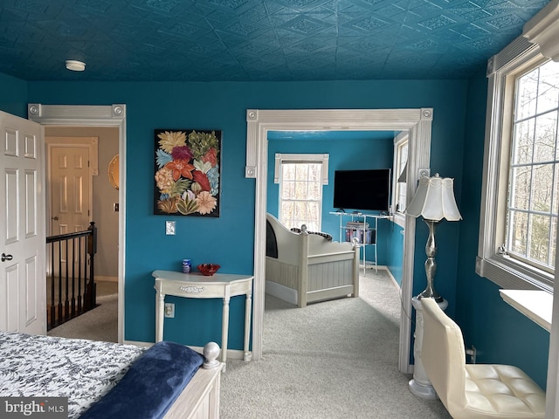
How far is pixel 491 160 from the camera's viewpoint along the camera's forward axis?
2.41 meters

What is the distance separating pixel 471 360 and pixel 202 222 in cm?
226

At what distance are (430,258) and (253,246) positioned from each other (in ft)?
4.47

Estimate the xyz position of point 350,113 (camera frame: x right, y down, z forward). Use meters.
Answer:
(0.56, -0.75, 3.00)

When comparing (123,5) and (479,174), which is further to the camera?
(479,174)

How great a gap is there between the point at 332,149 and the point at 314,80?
3.91 meters

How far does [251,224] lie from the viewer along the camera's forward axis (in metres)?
3.18

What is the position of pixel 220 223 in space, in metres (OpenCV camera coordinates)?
(-0.49, 0.11, 3.21)

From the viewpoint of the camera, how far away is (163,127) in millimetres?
3203

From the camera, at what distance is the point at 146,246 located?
3.28m

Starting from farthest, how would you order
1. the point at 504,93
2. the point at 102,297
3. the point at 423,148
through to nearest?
1. the point at 102,297
2. the point at 423,148
3. the point at 504,93

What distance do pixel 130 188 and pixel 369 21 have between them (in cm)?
229

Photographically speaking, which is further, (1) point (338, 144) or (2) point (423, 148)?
(1) point (338, 144)

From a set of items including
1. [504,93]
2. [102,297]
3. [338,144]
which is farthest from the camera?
[338,144]

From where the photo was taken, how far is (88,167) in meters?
5.61

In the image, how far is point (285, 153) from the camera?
276 inches

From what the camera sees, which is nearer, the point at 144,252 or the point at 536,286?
the point at 536,286

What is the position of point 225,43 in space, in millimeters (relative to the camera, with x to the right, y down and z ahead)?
(-320, -990, 2287)

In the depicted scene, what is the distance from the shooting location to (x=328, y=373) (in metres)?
2.98

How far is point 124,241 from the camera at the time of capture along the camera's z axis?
3.29m

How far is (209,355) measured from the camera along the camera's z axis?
6.04 ft

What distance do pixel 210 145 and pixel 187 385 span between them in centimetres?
196

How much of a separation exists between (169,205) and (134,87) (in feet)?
3.36
